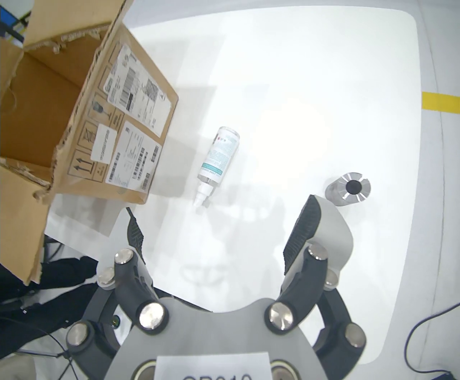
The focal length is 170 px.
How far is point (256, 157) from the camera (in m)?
0.30
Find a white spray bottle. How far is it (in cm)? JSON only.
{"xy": [217, 158], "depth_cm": 27.8}
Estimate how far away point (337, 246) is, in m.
0.07
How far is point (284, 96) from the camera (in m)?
0.30
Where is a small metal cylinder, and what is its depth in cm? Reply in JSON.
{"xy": [348, 189], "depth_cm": 21.0}
